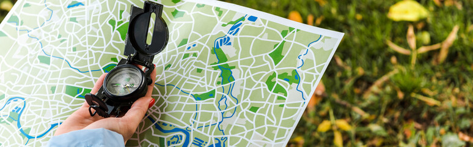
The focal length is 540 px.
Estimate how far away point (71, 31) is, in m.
0.758
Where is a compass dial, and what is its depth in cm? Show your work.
Position in the image: (123, 81)
Endpoints: (106, 87), (140, 75)
Apparent size = √((140 - 106)² + (87 - 75)²) = 36 px
Real size ≈ 4.6 cm
Depth = focal length × real size / apparent size = 540 × 4.6 / 36 = 69.0 cm
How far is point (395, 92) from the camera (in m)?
0.828
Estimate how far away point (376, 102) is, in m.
0.828
